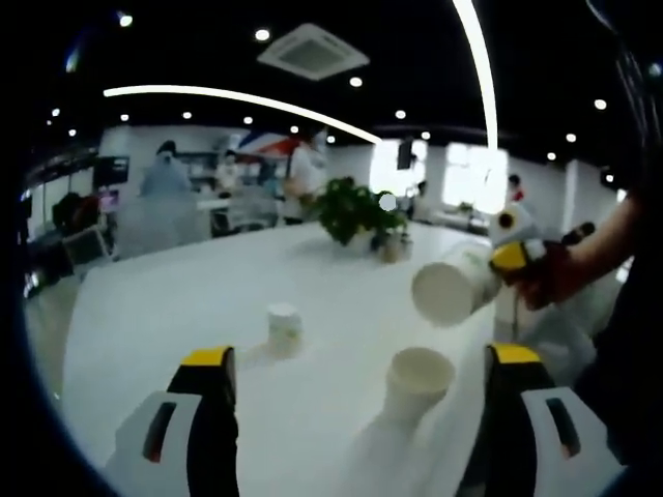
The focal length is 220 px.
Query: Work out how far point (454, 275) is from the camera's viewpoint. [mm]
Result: 151 mm from the camera.
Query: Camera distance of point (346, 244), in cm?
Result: 86.2 cm or so.
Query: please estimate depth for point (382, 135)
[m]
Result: I'd say 5.151 m.
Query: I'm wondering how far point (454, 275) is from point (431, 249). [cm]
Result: Close to 105.0 cm.
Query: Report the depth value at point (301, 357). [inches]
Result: Roughly 13.4 in from the viewpoint.
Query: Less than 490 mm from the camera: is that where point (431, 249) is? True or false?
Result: false
